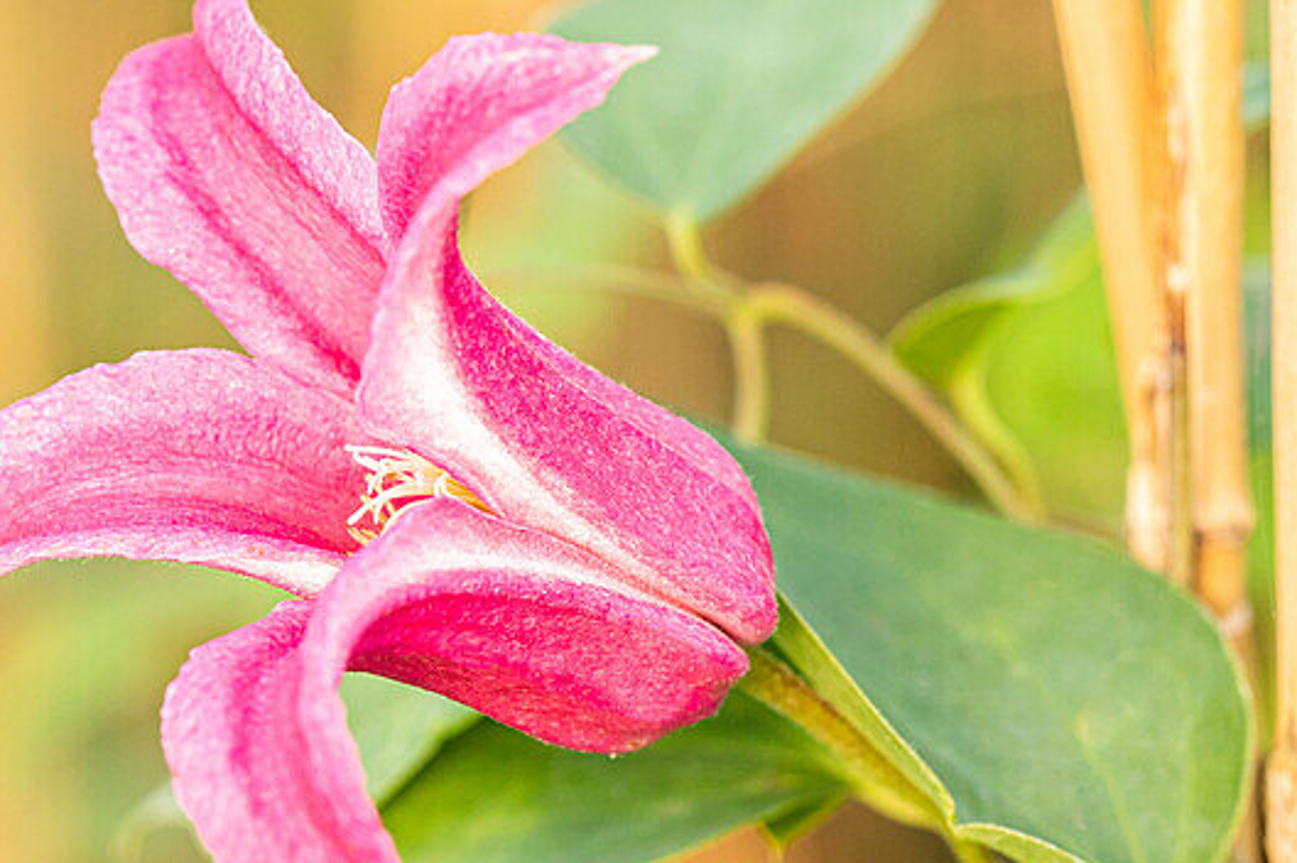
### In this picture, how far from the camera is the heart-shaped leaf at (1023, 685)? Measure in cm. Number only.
20.4

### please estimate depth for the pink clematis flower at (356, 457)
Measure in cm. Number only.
20.3

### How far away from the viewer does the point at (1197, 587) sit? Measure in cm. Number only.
20.7

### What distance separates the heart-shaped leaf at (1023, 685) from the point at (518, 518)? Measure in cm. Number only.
3.0

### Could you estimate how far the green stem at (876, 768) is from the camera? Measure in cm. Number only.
20.6

